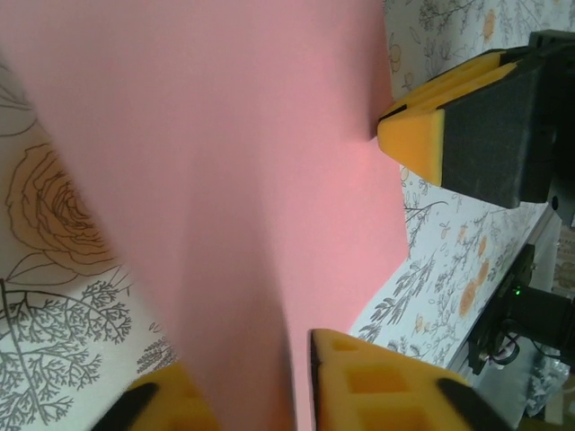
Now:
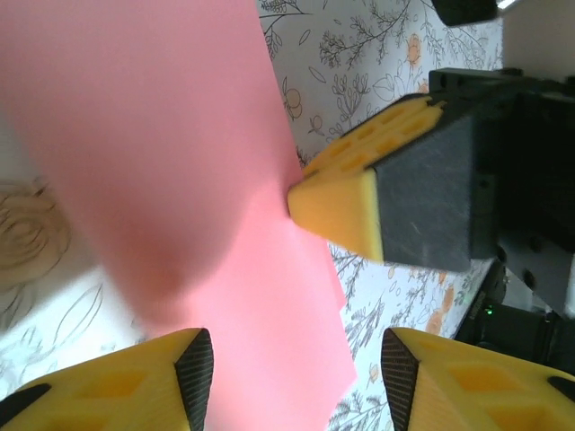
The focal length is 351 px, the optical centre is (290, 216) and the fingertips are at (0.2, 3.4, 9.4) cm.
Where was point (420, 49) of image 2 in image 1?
[493, 26]
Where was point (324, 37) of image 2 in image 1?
[424, 1]
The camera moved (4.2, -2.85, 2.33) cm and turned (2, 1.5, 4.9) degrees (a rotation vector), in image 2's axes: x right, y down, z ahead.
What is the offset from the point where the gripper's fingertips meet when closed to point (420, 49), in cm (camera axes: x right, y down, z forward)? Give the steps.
In image 1: (493, 26)
Lens distortion: small
Without the rotation = (493, 26) rotated by (-2, -1.5, -4.9) degrees = (462, 28)
Shift in x = 462 - 420 = 42 px
Pixels from centre = 462 - 290 = 172 px
Depth = (focal length * move right - pixels from centre * move ahead) / shift = (351 * 4.2 - 172 * 2.33) / 42 = (1474.2 - 400.76) / 42 = 1073.44 / 42 = 25.6 cm
Right of the camera = (x - centre x) * depth / focal length = (420 - 290) * 25.6 / 351 = 9.5 cm
Down from the camera = (y - centre y) * depth / focal length = (49 - 216) * 25.6 / 351 = -12.2 cm
From the fingertips = (right, down, depth) - fingertips = (9.5, -12.2, 25.6) - (0.2, 3.4, 9.4) = (9.3, -15.6, 16.2) cm
Is that point where the fingertips would close? no
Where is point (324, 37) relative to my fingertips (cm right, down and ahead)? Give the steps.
In image 1: (424, 1)
Lens distortion: small
Without the rotation = (424, 1) rotated by (-2, -1.5, -4.9) degrees = (393, 9)
Shift in x = 393 - 324 = 69 px
Pixels from centre = 393 - 290 = 103 px
Depth = (focal length * move right - pixels from centre * move ahead) / shift = (351 * 4.2 - 103 * 2.33) / 69 = (1474.2 - 239.99) / 69 = 1234.21 / 69 = 17.9 cm
Right of the camera = (x - centre x) * depth / focal length = (324 - 290) * 17.9 / 351 = 1.7 cm
Down from the camera = (y - centre y) * depth / focal length = (37 - 216) * 17.9 / 351 = -9.1 cm
From the fingertips = (right, down, depth) - fingertips = (1.7, -9.1, 17.9) - (0.2, 3.4, 9.4) = (1.5, -12.5, 8.5) cm
Is that point where the fingertips would close? no
